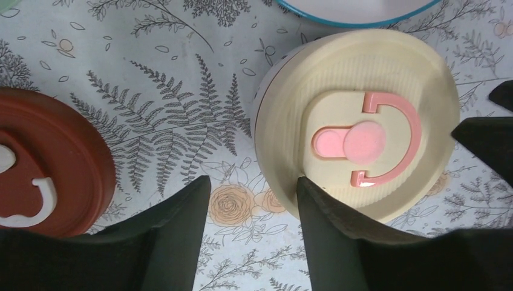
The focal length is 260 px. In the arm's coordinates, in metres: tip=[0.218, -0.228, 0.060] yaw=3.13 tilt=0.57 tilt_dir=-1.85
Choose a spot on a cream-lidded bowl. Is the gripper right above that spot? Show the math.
Cream-lidded bowl: at (355, 116)
Spot straight below the gripper: (242, 149)
Gap right in the image: about 0.054 m
Gap up in the image: about 0.038 m
Image right, in the arm's axes = (cos(yaw), sin(yaw)) = (cos(3.13), sin(3.13)) = (-1.000, 0.012)
Image up, in the arm's axes = (-sin(yaw), cos(yaw)) = (-0.012, -1.000)
Move = gap right * image right + gap up * image up = 0.054 * (-1.000, 0.012) + 0.038 * (-0.012, -1.000) = (-0.054, -0.037) m
Target = tip + move = (0.218, -0.228) + (-0.054, -0.037) = (0.164, -0.265) m
Distance to move = sqrt((-0.054)^2 + (-0.037)^2) = 0.065 m
Lined up (within 0.02 m)? 0.065 >= 0.02, so no
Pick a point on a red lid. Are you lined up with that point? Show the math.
Red lid: at (55, 142)
Spot straight below the gripper: (242, 149)
Gap right in the image: about -0.122 m
Gap up in the image: about 0.016 m
Image right, in the arm's axes = (cos(yaw), sin(yaw)) = (cos(3.13), sin(3.13)) = (-1.000, 0.012)
Image up, in the arm's axes = (-sin(yaw), cos(yaw)) = (-0.012, -1.000)
Move = gap right * image right + gap up * image up = -0.122 * (-1.000, 0.012) + 0.016 * (-0.012, -1.000) = (0.122, -0.017) m
Target = tip + move = (0.218, -0.228) + (0.122, -0.017) = (0.340, -0.245) m
Distance to move = sqrt(0.122^2 + (-0.017)^2) = 0.123 m
Lined up (within 0.02 m)? 0.123 >= 0.02, so no
